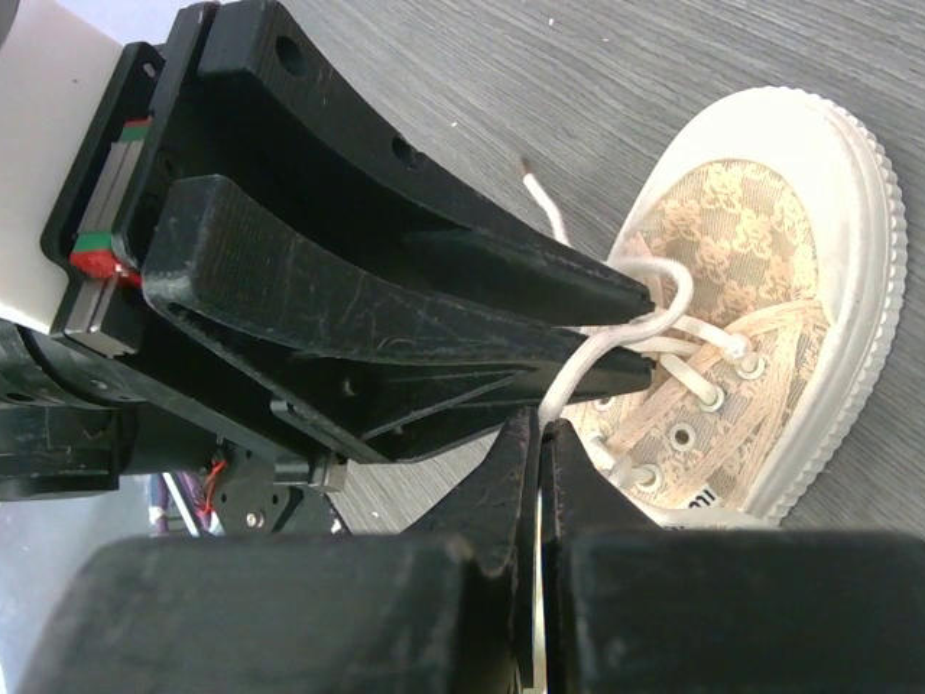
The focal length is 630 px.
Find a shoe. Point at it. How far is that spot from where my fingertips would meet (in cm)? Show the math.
Where the fingertips would meet: at (541, 430), depth ≈ 14.9 cm
Shoe: at (759, 242), depth ≈ 19.8 cm
Ahead = object depth − fingertip depth = 19.8 − 14.9 = 4.9 cm
Right of the fingertips ≈ 6.8 cm
Down from the fingertips ≈ -5.4 cm
Straight-line distance = √(ahead² + right² + down²) = √(4.9² + 6.8² + (-5.4)²) = 10.0 cm
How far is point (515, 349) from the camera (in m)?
0.15
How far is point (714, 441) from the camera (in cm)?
19.7
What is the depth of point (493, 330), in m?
0.14
